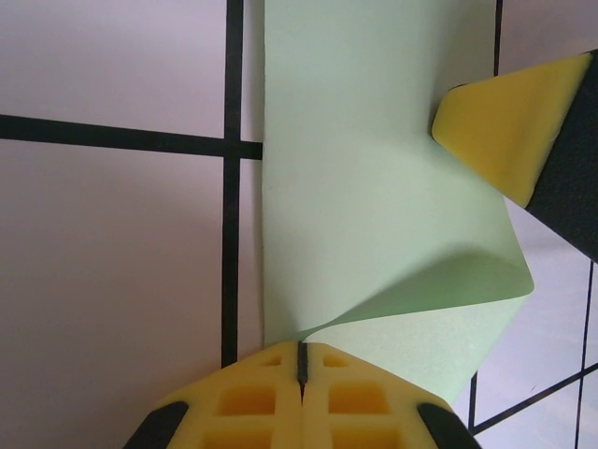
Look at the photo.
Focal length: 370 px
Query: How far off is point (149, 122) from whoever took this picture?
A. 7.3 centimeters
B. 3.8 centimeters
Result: A. 7.3 centimeters
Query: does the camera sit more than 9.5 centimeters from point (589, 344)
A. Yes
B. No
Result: A. Yes
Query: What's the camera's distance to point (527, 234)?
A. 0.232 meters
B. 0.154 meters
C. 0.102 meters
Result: B. 0.154 meters
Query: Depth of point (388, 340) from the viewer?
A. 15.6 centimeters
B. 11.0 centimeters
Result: B. 11.0 centimeters
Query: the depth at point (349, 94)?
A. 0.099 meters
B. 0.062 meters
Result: A. 0.099 meters
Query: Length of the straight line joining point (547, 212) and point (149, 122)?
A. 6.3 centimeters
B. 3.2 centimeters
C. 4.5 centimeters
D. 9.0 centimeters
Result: D. 9.0 centimeters
